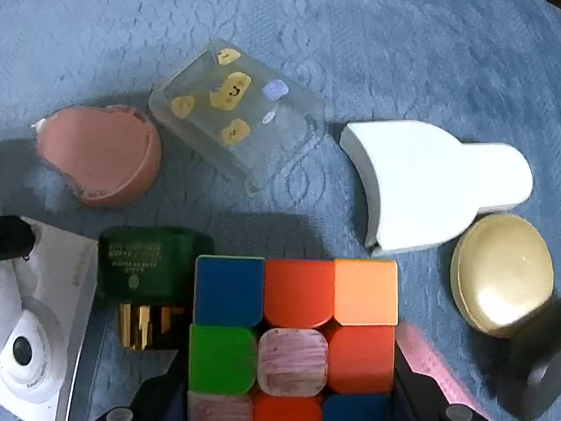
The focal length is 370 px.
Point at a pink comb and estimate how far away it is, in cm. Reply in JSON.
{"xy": [432, 365], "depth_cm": 11.8}
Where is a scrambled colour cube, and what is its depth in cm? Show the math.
Position in the image: (290, 352)
Edges: (189, 355), (393, 361)
Size in the image = sqrt((393 - 189)**2 + (361 - 355)**2) = 204 px
True size ~ 5.4 cm
Depth = focal length * true size / size in the image = 370 * 5.4 / 204 = 9.8 cm
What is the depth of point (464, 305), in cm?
13.4
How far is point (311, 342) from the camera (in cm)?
9.2
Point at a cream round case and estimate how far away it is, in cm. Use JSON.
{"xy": [503, 270], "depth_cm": 13.1}
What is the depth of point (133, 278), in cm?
10.9
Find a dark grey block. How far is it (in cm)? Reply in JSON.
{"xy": [552, 352], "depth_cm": 11.0}
